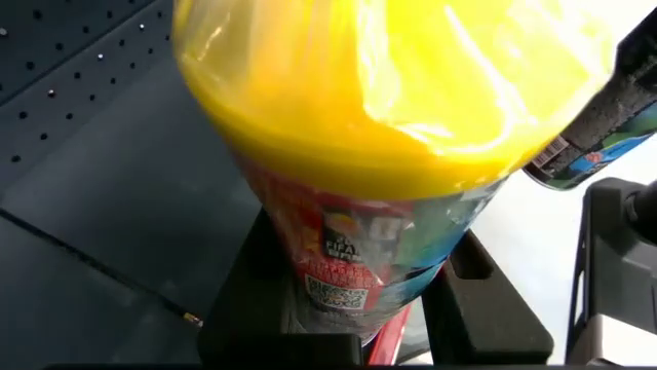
the spot at (631, 199) rearward offset from the spot at (27, 59): 8.3 inches
Euclidean the spot at (631, 199)–the spot at (86, 295): 24.4 inches
camera depth of the spot at (86, 295): 8.9 inches
